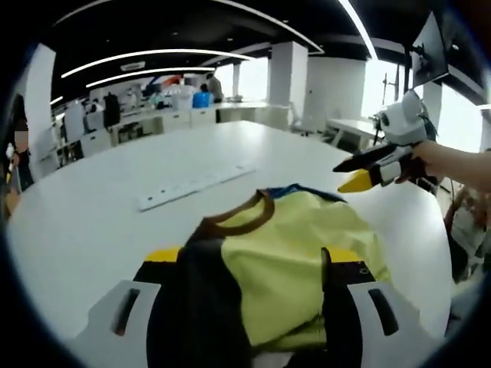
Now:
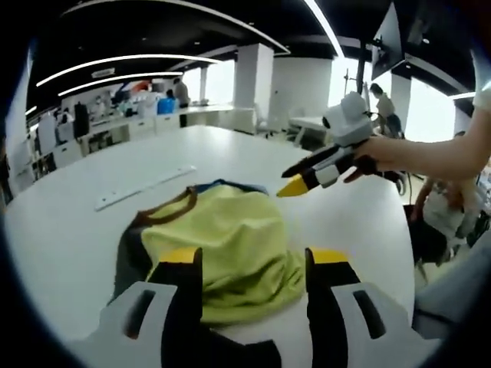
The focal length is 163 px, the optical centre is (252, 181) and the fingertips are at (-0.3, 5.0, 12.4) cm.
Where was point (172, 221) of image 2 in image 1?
[251, 233]
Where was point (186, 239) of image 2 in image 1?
[282, 256]
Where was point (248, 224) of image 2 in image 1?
[356, 238]
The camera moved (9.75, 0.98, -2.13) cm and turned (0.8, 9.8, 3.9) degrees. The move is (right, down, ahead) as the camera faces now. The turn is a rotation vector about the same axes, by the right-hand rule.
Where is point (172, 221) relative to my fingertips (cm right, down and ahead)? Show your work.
Same point in image 1: (251, 233)
Lens distortion: too large to triangulate
Depth by eye ≈ 23.7 cm
Right of the camera ≈ -13.1 cm
Down from the camera ≈ 6.7 cm
Offset = (right, down, depth) - fingertips = (-13.1, 6.7, 23.7) - (-0.3, 5.0, 12.4) = (-12.8, 1.7, 11.3) cm
Is that point where the fingertips would close? no
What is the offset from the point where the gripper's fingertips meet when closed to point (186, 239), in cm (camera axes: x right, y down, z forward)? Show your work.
Same point in image 1: (282, 256)
Lens distortion: too large to triangulate
Depth by eye ≈ 17.6 cm
Right of the camera ≈ -7.9 cm
Down from the camera ≈ 7.0 cm
Offset = (right, down, depth) - fingertips = (-7.9, 7.0, 17.6) - (-0.3, 5.0, 12.4) = (-7.6, 2.0, 5.2) cm
Is that point where the fingertips would close? no
